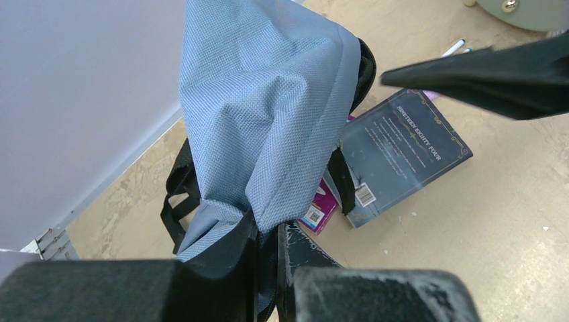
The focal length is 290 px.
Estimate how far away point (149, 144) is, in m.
0.61
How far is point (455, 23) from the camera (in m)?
0.53
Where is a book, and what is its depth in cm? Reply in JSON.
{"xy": [404, 147], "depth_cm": 43.8}
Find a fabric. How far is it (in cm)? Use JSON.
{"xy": [271, 57], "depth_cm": 15.0}
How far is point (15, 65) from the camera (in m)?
0.40
